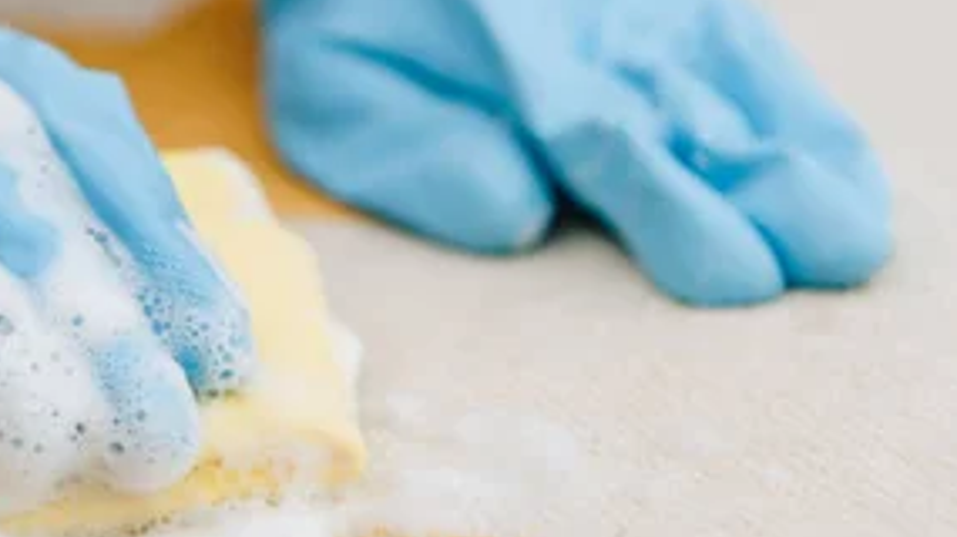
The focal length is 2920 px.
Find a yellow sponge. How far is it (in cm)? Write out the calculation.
Position in the image: (280, 391)
Edge pixels: (203, 508), (287, 229)
Size in the image = sqrt((287 - 203)^2 + (508 - 229)^2) = 291 px
Physical size: about 6.3 cm
Distance from the camera = focal length * physical size / size in the image = 2920 * 6.3 / 291 = 63.2 cm
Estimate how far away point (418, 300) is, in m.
0.706
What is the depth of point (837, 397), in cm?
64.3
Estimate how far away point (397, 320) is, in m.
0.697
